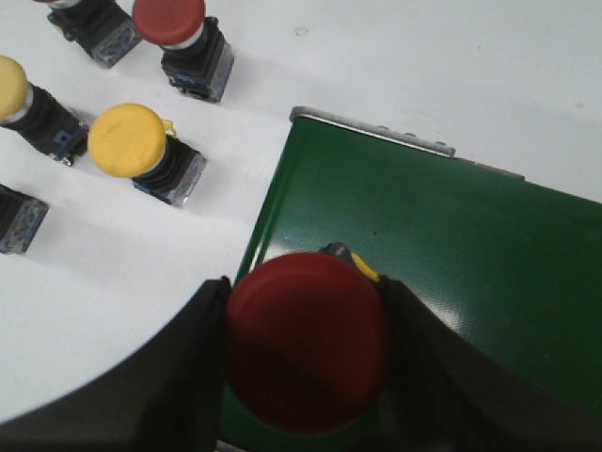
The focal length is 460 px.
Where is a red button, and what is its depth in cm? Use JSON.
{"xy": [166, 23], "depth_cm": 23.7}
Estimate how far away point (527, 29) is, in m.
0.301
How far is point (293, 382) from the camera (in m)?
0.099
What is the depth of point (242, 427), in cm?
20.0
